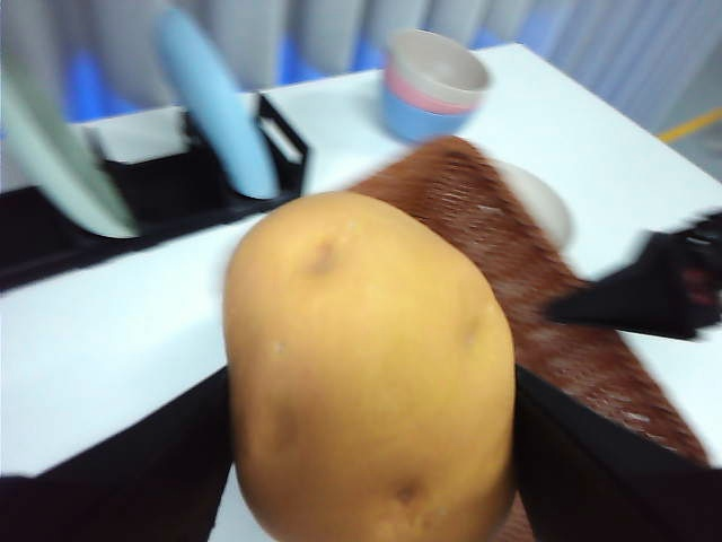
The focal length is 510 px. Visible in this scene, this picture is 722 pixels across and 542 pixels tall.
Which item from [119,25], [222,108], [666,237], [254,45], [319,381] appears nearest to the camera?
[319,381]

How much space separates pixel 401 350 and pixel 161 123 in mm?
662

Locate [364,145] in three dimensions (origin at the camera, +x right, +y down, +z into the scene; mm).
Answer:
(-7, -179, 724)

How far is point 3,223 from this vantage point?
1.603 ft

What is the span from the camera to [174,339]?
46.9cm

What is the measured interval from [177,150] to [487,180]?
0.435 m

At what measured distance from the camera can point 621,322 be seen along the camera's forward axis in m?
0.253

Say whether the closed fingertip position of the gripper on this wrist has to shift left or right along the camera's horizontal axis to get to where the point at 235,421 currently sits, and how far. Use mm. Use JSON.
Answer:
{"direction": "left", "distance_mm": 28}

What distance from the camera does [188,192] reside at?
1.852ft

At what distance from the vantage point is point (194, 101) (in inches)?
17.75

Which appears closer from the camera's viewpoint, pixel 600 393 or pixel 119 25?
pixel 600 393

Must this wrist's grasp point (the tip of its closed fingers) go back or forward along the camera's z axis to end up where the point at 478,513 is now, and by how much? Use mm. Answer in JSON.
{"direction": "back", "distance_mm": 38}

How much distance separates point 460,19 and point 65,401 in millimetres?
865

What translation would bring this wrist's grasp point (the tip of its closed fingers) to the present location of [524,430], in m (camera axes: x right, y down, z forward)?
(0.033, 0.007, -0.024)

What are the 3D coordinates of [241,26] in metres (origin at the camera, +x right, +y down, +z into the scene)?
(-0.177, -0.341, 0.716)

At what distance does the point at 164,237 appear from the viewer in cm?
53.5

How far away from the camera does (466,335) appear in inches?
3.62

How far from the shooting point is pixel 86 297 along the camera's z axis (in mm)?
478

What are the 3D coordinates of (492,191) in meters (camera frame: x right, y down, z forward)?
(0.081, -0.053, 0.336)

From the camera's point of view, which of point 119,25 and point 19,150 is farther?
point 119,25

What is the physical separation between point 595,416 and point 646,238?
198mm

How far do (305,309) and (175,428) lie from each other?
0.034 m

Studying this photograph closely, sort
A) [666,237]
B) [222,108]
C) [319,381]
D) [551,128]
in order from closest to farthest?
1. [319,381]
2. [666,237]
3. [222,108]
4. [551,128]

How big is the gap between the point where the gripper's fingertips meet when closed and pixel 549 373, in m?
0.224

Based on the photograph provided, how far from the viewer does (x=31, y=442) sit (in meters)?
0.390

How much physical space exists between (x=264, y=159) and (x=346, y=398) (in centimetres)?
45.4

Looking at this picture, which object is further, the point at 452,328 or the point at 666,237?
the point at 666,237
